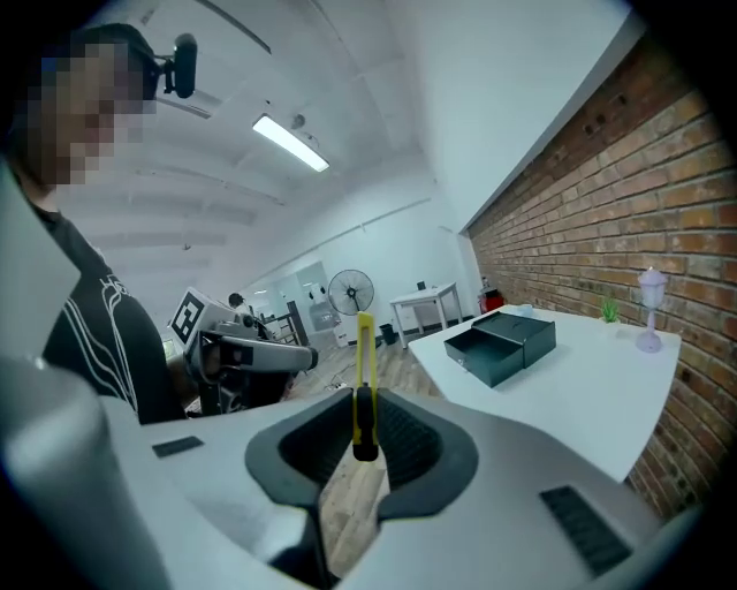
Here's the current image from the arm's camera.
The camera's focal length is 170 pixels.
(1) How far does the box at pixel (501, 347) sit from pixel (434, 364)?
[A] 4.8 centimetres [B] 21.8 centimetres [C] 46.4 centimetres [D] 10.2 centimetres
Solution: B
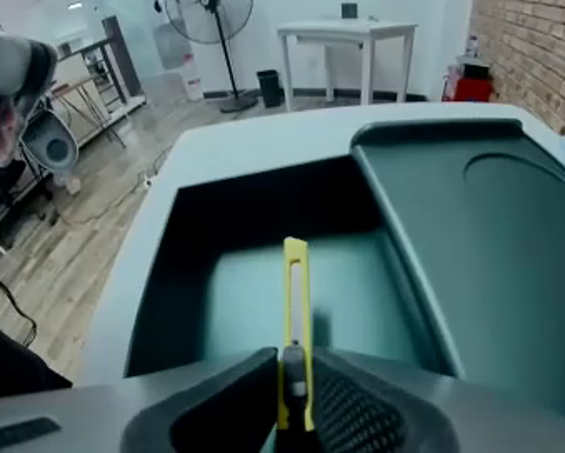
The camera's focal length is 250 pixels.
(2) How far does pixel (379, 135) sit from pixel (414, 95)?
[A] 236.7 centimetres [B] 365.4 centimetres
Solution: A
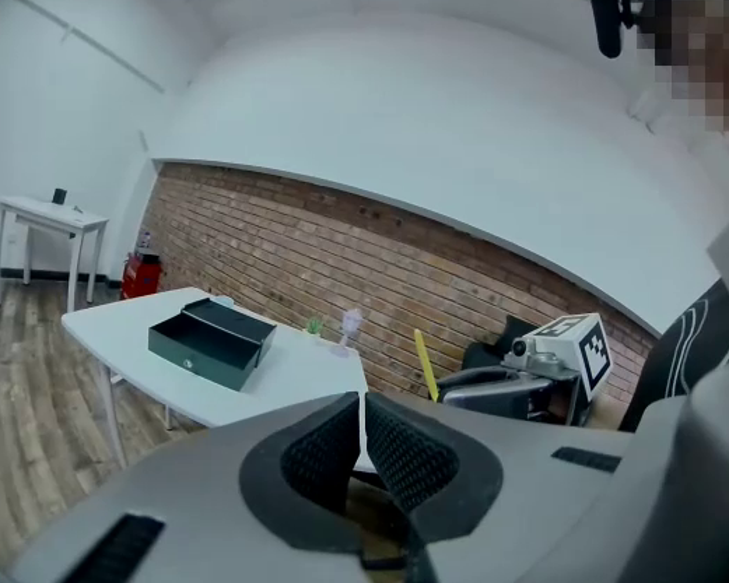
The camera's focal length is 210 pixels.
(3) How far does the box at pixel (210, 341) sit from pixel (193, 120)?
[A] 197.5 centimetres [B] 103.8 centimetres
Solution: A
